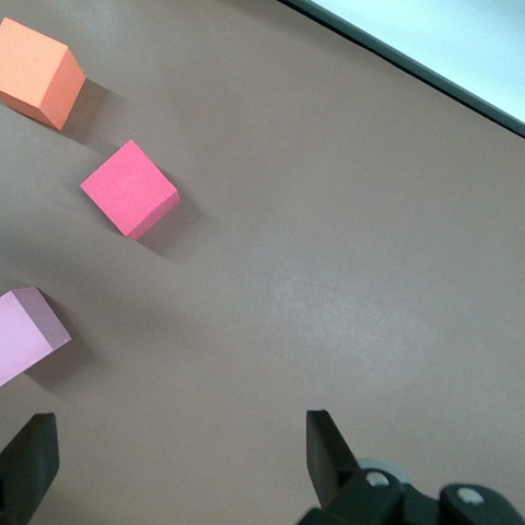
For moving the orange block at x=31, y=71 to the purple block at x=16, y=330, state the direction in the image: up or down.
down
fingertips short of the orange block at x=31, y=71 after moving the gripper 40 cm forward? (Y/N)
N
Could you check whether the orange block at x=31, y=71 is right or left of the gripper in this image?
left
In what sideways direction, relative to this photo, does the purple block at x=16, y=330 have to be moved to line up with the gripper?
right
